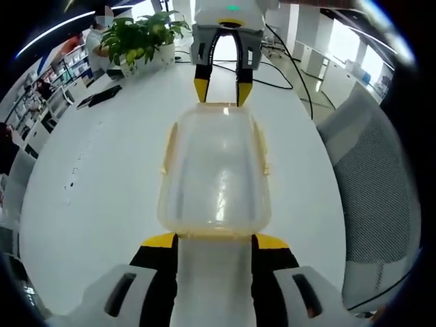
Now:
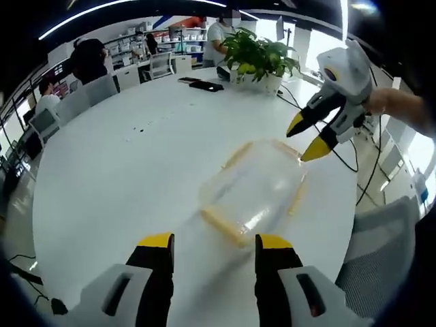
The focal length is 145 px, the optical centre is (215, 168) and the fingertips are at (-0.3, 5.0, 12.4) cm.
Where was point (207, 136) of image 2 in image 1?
[131, 145]
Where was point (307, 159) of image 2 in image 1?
[242, 102]
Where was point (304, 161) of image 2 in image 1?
[241, 105]
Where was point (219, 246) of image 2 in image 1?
[220, 251]
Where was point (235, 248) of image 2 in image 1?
[238, 243]
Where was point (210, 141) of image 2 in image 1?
[136, 148]
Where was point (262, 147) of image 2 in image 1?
[190, 119]
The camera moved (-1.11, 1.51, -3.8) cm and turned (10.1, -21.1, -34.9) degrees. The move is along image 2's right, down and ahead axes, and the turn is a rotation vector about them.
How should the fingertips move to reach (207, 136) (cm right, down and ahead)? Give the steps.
Match in image 1: (131, 145)
Lens distortion: too large to triangulate
Estimated depth ~ 35.3 cm
Right of the camera ~ -2.1 cm
Down from the camera ~ -8.0 cm
Offset = (right, down, depth) - fingertips = (-2.1, -8.0, 35.3) - (-0.3, 5.0, 12.4) = (-1.8, -13.0, 22.9) cm
Is that point where the fingertips would close? no
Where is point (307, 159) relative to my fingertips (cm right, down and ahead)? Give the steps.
Match in image 1: (242, 102)
Lens distortion: too large to triangulate
Estimated depth ~ 17.8 cm
Right of the camera ~ 13.3 cm
Down from the camera ~ -1.4 cm
Offset = (right, down, depth) - fingertips = (13.3, -1.4, 17.8) - (-0.3, 5.0, 12.4) = (13.6, -6.4, 5.4) cm
Is that point where the fingertips would close? no
